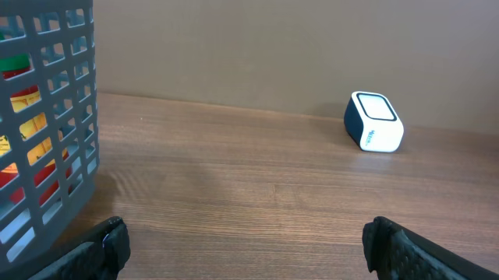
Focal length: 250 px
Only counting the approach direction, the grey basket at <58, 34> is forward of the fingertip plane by 0.145 m.
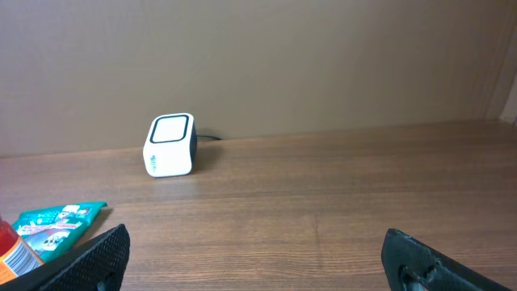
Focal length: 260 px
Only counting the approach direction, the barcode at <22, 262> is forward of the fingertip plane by 0.079 m.
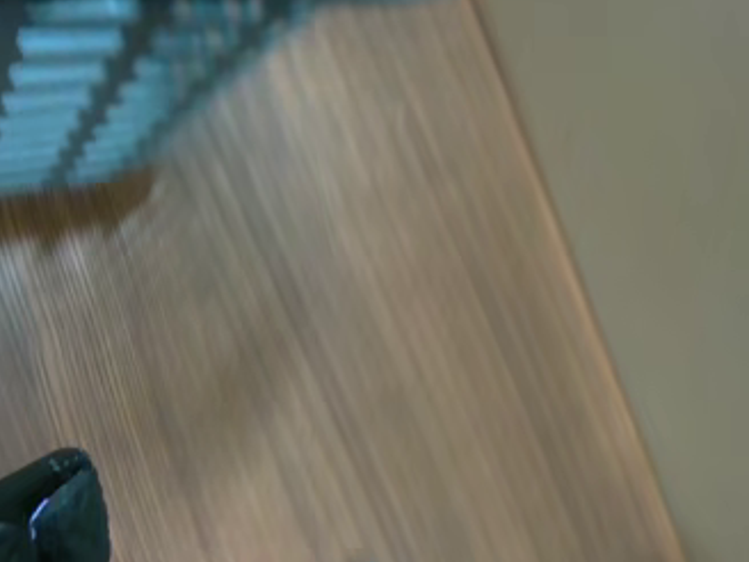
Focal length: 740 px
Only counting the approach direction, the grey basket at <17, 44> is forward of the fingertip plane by 0.129 m.
